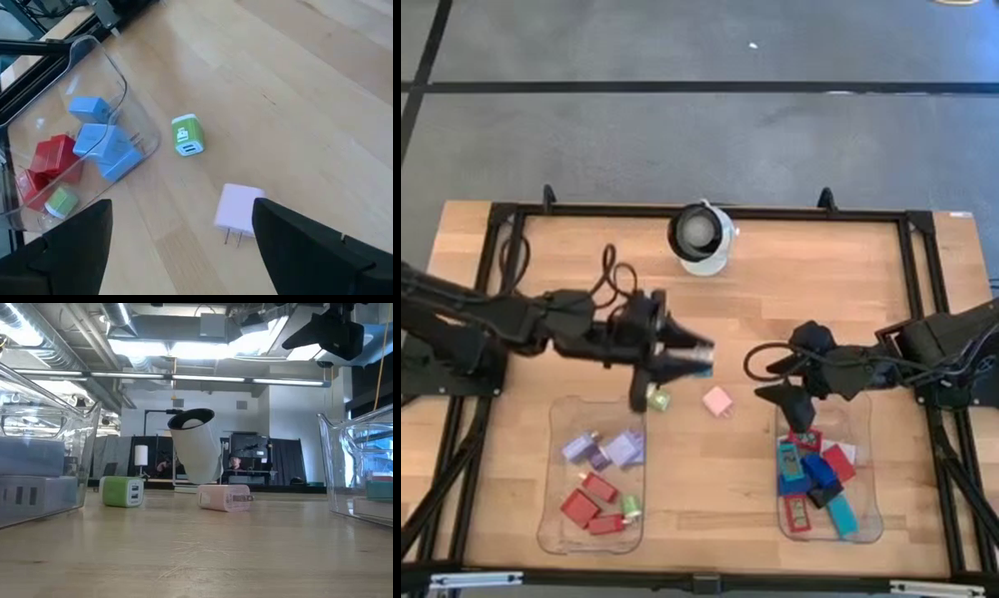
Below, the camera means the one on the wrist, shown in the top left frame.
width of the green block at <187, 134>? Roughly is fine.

0.04 meters

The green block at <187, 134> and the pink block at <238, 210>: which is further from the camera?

The green block

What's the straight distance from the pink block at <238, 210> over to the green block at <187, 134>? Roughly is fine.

0.11 meters

